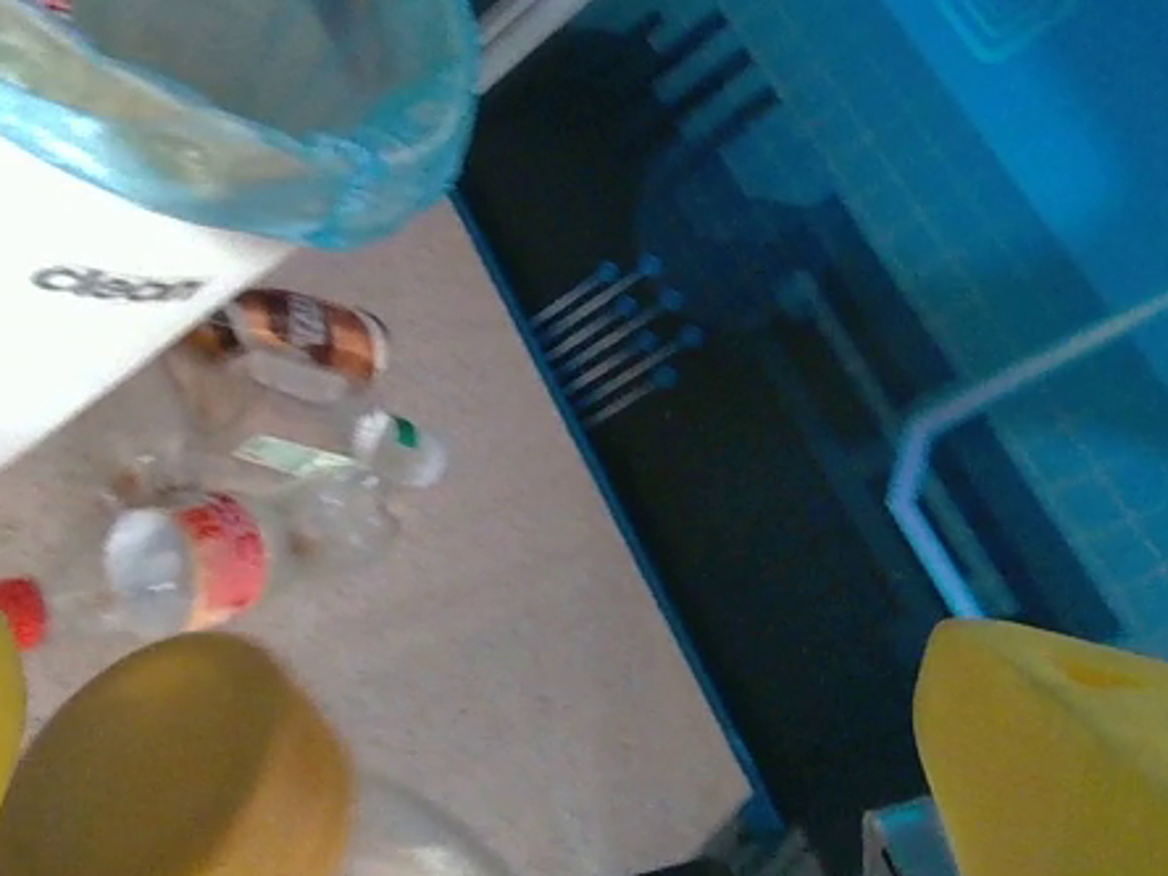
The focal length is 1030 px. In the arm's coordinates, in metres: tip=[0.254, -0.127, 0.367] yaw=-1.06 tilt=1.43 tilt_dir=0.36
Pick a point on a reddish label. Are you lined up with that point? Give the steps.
Reddish label: pixel (193, 559)
Going straight down, the gripper lands at: (207, 807)
Error right in the image ~ 0.121 m
Error up in the image ~ 0.231 m
Image right, in the arm's axes = (cos(yaw), sin(yaw)) = (cos(-1.06), sin(-1.06)) = (0.489, -0.872)
Image up, in the arm's axes = (-sin(yaw), cos(yaw)) = (0.872, 0.489)
Move = error right * image right + error up * image up = 0.121 * (0.489, -0.872) + 0.231 * (0.872, 0.489) = (0.261, 0.007) m
New position = tip + move = (0.254, -0.127) + (0.261, 0.007) = (0.515, -0.120) m
Length of the move = sqrt(0.261**2 + 0.007**2) = 0.261 m
Lined up (within 0.02 m)? 0.261 >= 0.02, so no
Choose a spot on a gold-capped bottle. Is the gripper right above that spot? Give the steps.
Gold-capped bottle: pixel (161, 790)
Going straight down, the gripper lands at: (207, 807)
Error right in the image ~ -0.001 m
Error up in the image ~ 0.004 m
Image right, in the arm's axes = (cos(yaw), sin(yaw)) = (cos(-1.06), sin(-1.06)) = (0.489, -0.872)
Image up, in the arm's axes = (-sin(yaw), cos(yaw)) = (0.872, 0.489)
Move = error right * image right + error up * image up = -0.001 * (0.489, -0.872) + 0.004 * (0.872, 0.489) = (0.003, 0.003) m
New position = tip + move = (0.254, -0.127) + (0.003, 0.003) = (0.257, -0.124) m
Length of the move = sqrt(0.003**2 + 0.003**2) = 0.004 m
Lined up (within 0.02 m)? 0.004 < 0.02, so yes
